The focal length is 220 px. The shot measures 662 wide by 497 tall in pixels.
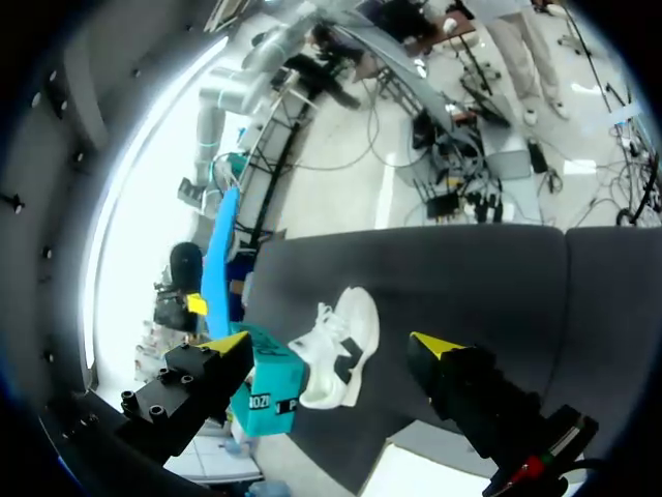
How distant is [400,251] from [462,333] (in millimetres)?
224

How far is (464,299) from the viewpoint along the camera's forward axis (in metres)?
0.326

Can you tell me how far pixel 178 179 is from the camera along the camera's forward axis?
96.41 inches

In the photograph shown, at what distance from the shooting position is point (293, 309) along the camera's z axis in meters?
0.717

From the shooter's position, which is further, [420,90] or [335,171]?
[335,171]

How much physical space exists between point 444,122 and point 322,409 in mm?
1233

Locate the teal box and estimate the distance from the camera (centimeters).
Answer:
(270, 388), 51.0 centimeters

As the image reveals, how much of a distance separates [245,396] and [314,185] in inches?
90.41

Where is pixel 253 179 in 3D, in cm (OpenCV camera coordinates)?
(-126.2, -120.5, 325.8)

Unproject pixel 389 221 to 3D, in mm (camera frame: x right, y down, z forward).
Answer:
(400, -226, 1463)

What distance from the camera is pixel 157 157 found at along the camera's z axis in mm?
2212

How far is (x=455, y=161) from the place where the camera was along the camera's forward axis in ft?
3.340

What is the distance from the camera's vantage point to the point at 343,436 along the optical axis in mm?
401

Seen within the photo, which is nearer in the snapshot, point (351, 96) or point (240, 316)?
point (351, 96)

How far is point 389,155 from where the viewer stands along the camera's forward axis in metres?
1.692

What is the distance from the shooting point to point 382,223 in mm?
1513

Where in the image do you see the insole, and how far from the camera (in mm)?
(218, 264), 238 mm

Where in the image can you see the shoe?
[336,347]

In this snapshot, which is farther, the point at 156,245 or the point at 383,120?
the point at 156,245

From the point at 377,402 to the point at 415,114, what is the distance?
1.462 meters
